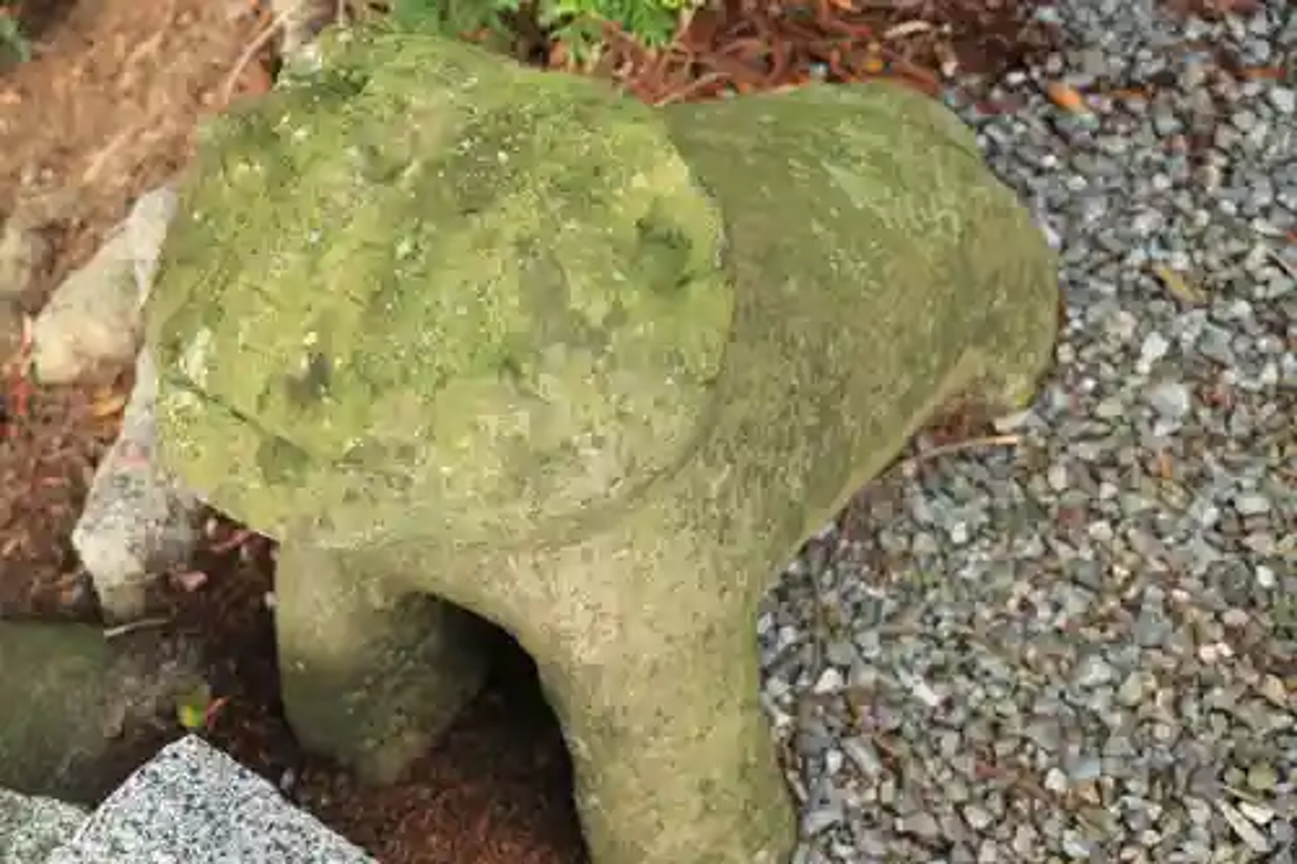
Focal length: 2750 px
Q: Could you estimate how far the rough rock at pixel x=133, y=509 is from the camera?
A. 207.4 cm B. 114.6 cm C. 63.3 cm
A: A.
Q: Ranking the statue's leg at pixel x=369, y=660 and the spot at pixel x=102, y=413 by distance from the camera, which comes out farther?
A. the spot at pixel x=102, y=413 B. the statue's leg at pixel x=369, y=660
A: A.
